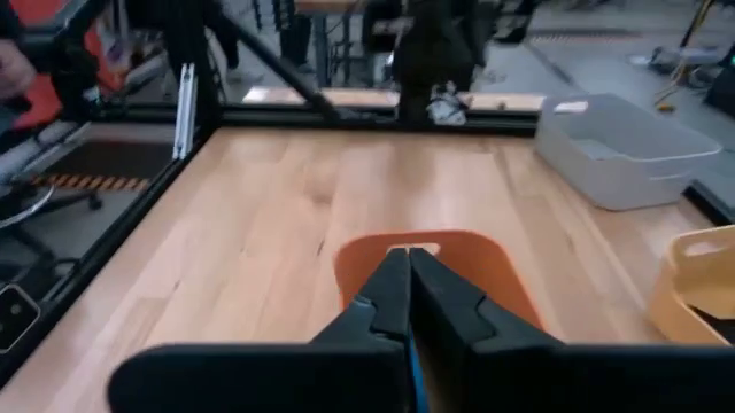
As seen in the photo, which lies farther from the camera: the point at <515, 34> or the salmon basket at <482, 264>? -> point at <515, 34>
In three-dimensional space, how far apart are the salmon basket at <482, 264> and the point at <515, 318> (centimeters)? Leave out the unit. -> 27.8
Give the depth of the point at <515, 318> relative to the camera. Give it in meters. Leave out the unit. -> 0.065
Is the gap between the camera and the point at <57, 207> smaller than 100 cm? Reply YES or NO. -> NO.
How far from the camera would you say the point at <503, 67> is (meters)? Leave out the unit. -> 3.436
